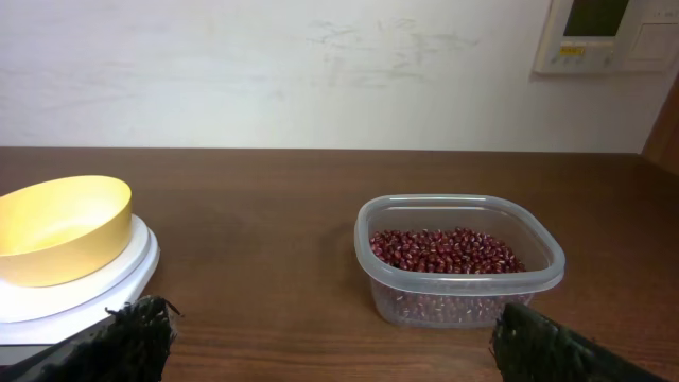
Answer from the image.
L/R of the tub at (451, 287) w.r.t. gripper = right
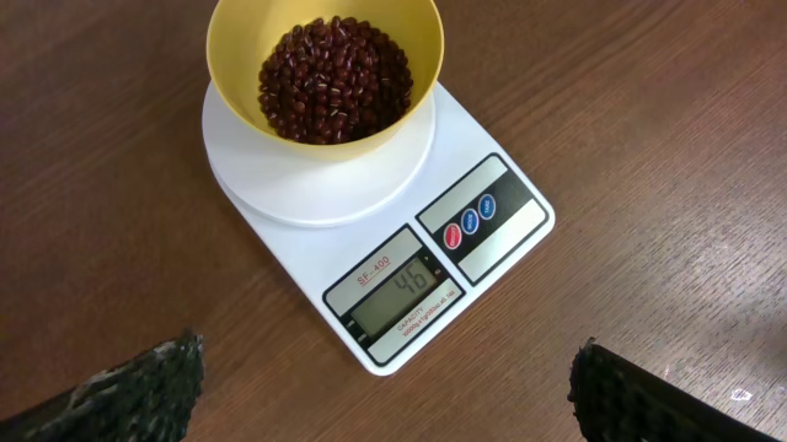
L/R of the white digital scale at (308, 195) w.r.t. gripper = left
